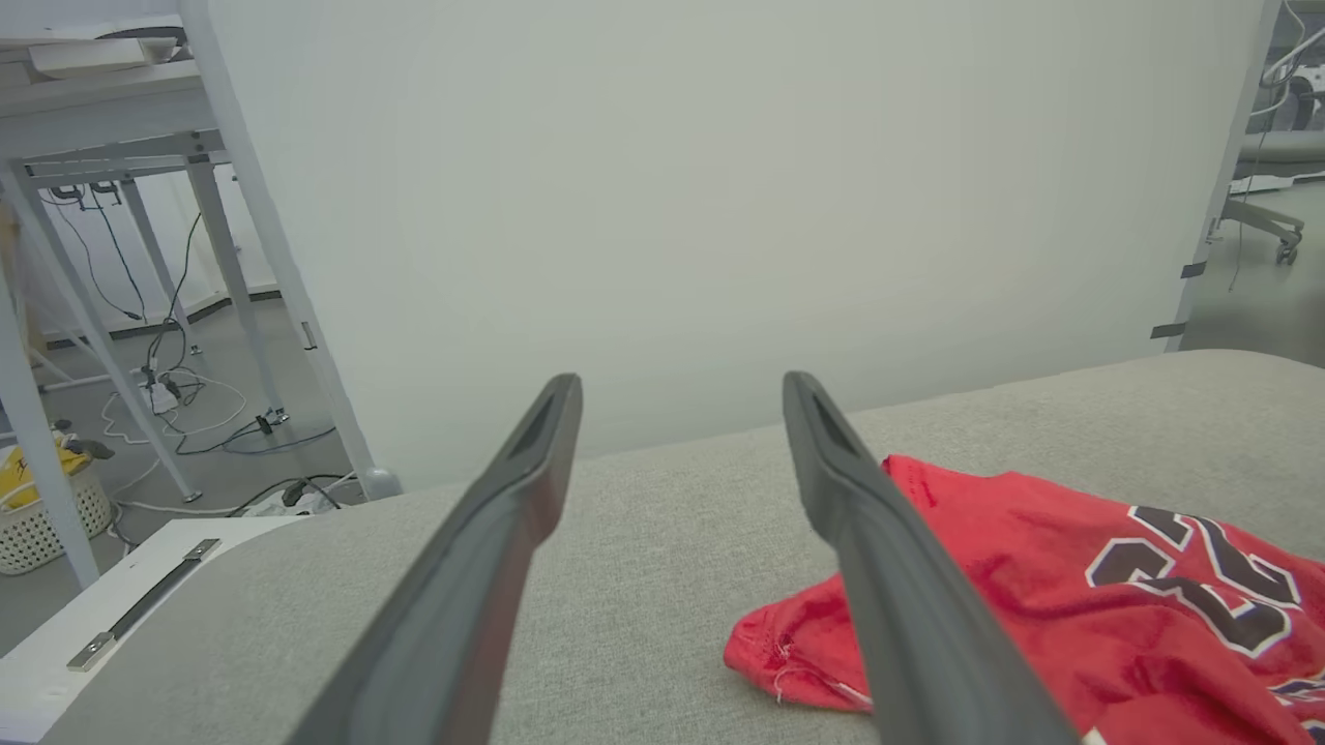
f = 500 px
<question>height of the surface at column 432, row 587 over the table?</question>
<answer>Roughly 7.6 inches</answer>
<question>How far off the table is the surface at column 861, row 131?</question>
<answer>Roughly 8.8 inches</answer>
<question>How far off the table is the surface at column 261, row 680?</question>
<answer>Roughly 0.0 inches</answer>
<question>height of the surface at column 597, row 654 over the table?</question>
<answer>Roughly 0.0 inches</answer>
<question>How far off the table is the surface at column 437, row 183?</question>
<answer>Roughly 9.4 inches</answer>
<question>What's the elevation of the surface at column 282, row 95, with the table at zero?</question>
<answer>Roughly 13.6 inches</answer>
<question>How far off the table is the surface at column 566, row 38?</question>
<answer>Roughly 13.9 inches</answer>
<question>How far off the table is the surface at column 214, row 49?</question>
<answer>Roughly 15.6 inches</answer>
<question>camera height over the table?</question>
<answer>Roughly 9.4 inches</answer>
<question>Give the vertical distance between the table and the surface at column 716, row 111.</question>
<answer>Roughly 10.5 inches</answer>
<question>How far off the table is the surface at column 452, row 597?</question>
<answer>Roughly 7.6 inches</answer>
